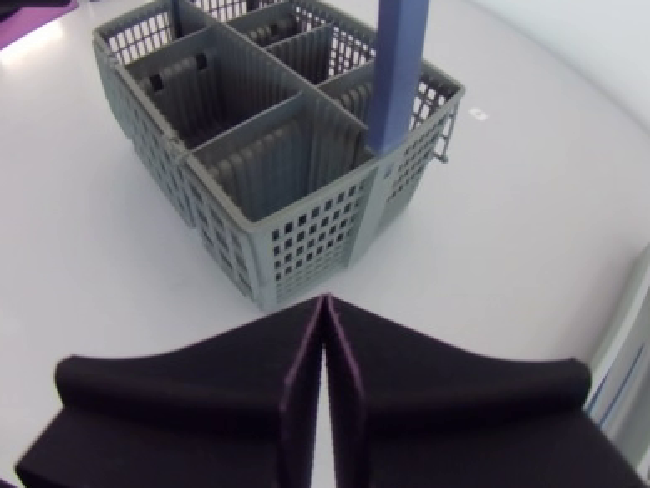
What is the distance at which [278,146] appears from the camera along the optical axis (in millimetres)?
200

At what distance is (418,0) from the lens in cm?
10.7

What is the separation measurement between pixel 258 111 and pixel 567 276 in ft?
0.906

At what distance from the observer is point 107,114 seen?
0.324 metres

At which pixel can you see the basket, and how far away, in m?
(261, 124), 0.188 m

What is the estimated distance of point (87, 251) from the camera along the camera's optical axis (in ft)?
0.831

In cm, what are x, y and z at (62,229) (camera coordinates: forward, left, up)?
(25.9, 21.6, 0.6)

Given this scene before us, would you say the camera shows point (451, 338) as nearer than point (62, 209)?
Yes

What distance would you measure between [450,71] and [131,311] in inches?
16.04

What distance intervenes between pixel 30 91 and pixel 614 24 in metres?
0.798

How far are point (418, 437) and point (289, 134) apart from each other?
0.600 ft

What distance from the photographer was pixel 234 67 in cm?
22.7

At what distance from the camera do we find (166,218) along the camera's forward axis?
0.273m

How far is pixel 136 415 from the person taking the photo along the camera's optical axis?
3.9 centimetres

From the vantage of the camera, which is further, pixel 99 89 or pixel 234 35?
pixel 99 89

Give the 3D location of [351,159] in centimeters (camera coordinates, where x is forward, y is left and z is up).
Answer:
(19.3, -1.4, 4.4)

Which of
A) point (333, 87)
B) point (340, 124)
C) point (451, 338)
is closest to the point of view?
point (340, 124)

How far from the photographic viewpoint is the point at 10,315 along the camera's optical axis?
0.718 feet
